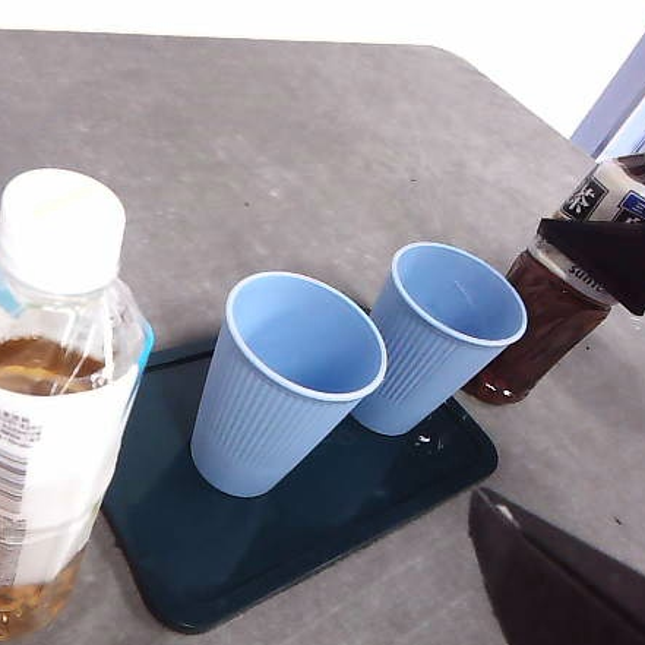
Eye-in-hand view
In its own frame, the gripper should go toward the white cap at 60,230 by 4 centimeters left and 4 centimeters up.
In its own frame, the gripper should go toward the dark bottle by 22 centimeters right and 3 centimeters up.
In the pointing direction, the distance still to close between the jaws and the dark bottle is 27 centimeters.
In the photo, the blue cup at 300,354 is found to the right of the gripper.
Along where the gripper points, the separation between its tips and the blue cup at 300,354 is 24 centimeters.
Along the gripper's pointing direction, the white cap at 60,230 lies ahead of the fingertips by 5 centimeters.
